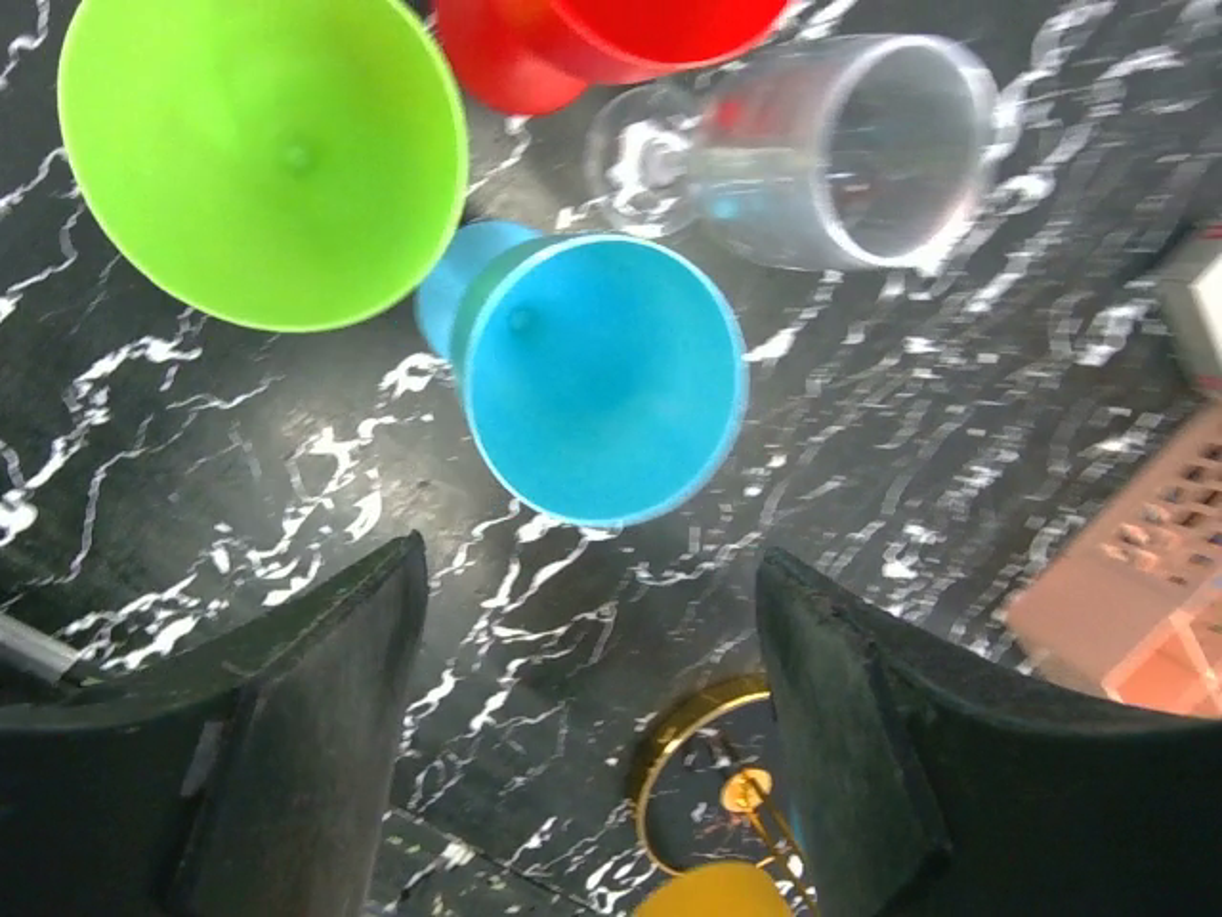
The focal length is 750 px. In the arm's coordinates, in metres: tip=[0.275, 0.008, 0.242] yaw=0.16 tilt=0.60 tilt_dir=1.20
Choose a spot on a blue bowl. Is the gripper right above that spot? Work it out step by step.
Blue bowl: pixel (600, 373)
Where the gripper would land: (496, 422)
Offset right in the image ≈ 0.046 m
Offset up in the image ≈ 0.004 m
Image right, in the arm's axes = (cos(yaw), sin(yaw)) = (cos(0.16), sin(0.16)) = (0.987, 0.159)
Image up, in the arm's axes = (-sin(yaw), cos(yaw)) = (-0.159, 0.987)
Move = offset right * image right + offset up * image up = 0.046 * (0.987, 0.159) + 0.004 * (-0.159, 0.987) = (0.045, 0.011) m
Goal = tip + move = (0.275, 0.008) + (0.045, 0.011) = (0.320, 0.019) m
Length of the move = sqrt(0.045^2 + 0.011^2) = 0.046 m
Lined up (within 0.02 m)? 0.046 >= 0.02, so no
